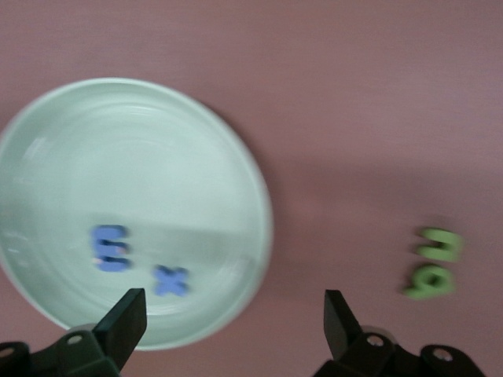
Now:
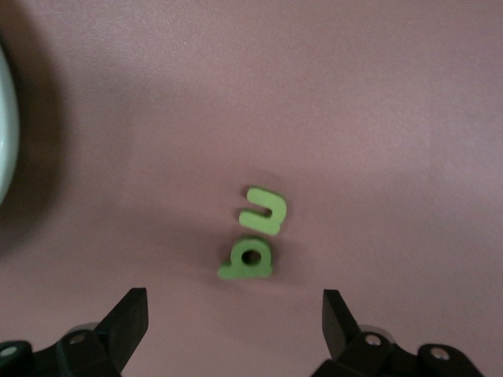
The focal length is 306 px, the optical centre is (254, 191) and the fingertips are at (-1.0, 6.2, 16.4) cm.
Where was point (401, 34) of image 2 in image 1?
out of view
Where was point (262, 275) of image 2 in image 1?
[445, 292]
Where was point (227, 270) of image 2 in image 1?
[416, 292]
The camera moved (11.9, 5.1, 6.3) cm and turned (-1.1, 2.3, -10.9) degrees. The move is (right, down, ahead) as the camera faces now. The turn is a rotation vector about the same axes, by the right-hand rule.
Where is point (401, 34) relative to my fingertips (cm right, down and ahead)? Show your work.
In image 1: out of view, so can't triangulate
Depth ~ 15.3 cm
Right of the camera ~ 7.5 cm
Down from the camera ~ -8.0 cm
Offset = (right, down, depth) - fingertips = (7.5, -8.0, 15.3) - (-1.0, 6.2, 16.4) = (8.5, -14.2, -1.1) cm
Between the fingers? no
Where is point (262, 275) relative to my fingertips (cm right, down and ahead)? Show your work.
In image 1: (445, 292)
Lens distortion: small
Without the rotation = (445, 292) rotated by (1.1, -2.3, 10.9) degrees = (406, 315)
Parallax in x = 406 - 262 = 144 px
Pixels from centre = 406 - 254 = 152 px
Depth = (focal length * move right - pixels from centre * move ahead) / parallax = (306 * 11.9 - 152 * 6.3) / 144 = (3641.4 - 957.6) / 144 = 2683.8 / 144 = 18.6 cm
Right of the camera = (x - centre x) * depth / focal length = (262 - 254) * 18.6 / 306 = 0.5 cm
Down from the camera = (y - centre y) * depth / focal length = (275 - 191) * 18.6 / 306 = 5.1 cm
Offset = (right, down, depth) - fingertips = (0.5, 5.1, 18.6) - (-1.0, 6.2, 16.4) = (1.5, -1.1, 2.2) cm
Between the fingers? no
